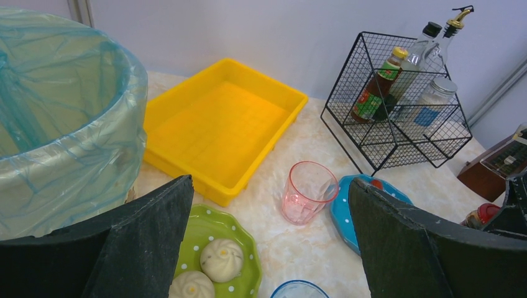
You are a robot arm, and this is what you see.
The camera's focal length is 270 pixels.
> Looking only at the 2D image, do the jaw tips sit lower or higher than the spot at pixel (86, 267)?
Higher.
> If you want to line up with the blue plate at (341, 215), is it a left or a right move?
Right.
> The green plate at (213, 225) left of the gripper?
Yes.
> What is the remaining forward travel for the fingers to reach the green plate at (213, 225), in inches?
3.9 in.
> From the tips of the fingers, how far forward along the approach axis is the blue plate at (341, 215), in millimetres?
144 mm.
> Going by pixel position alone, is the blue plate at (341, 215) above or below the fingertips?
Below.
